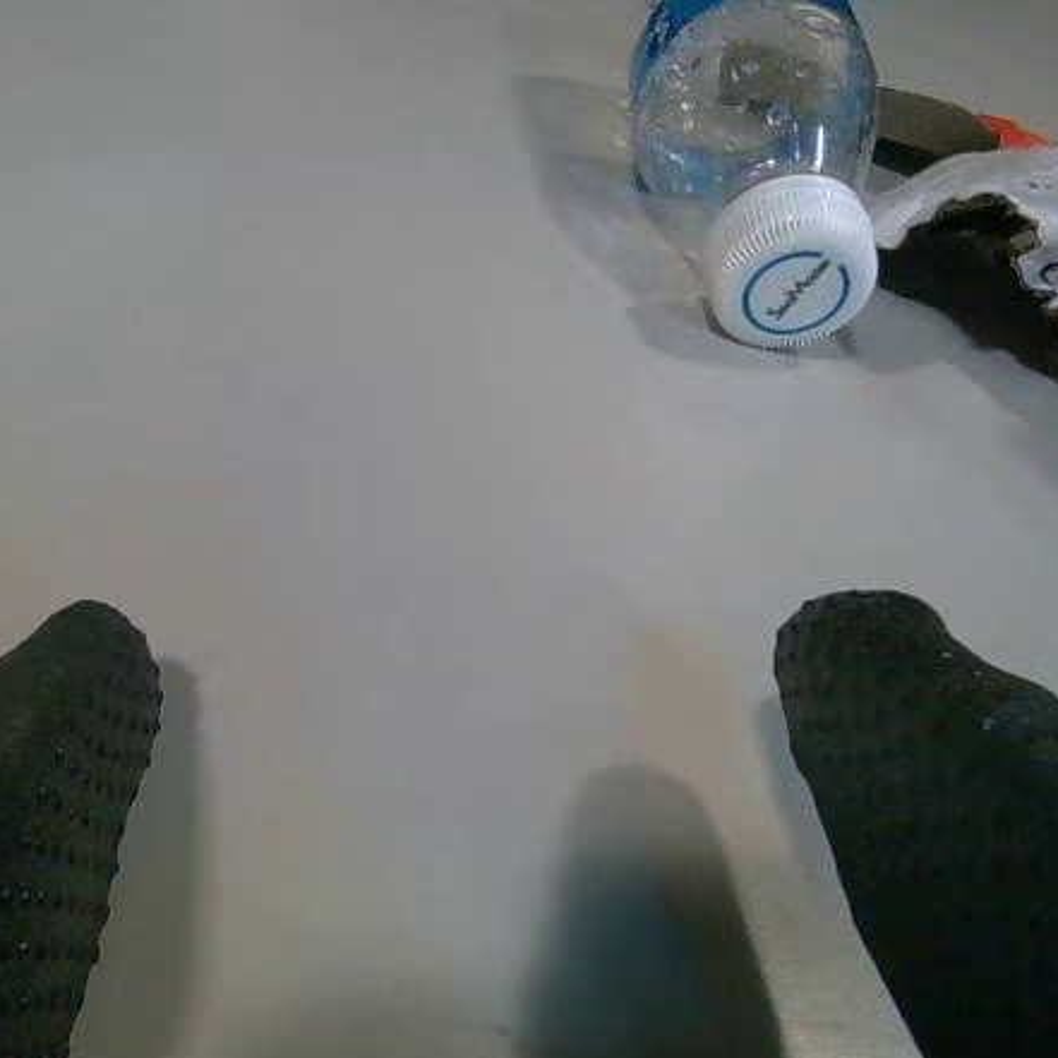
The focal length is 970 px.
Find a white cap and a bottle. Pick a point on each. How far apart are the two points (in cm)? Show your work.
White cap: at (790, 253), depth ≈ 17.5 cm
Bottle: at (752, 89), depth ≈ 19.9 cm
Offset across the image ≈ 4.2 cm
Depth offset = 19.9 - 17.5 = 2.4 cm
Total distance = √(offset across the image² + depth offset²) = √(4.2² + 2.4²) = 4.8 cm
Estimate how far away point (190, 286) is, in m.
0.164
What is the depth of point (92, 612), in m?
0.096
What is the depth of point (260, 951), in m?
0.089
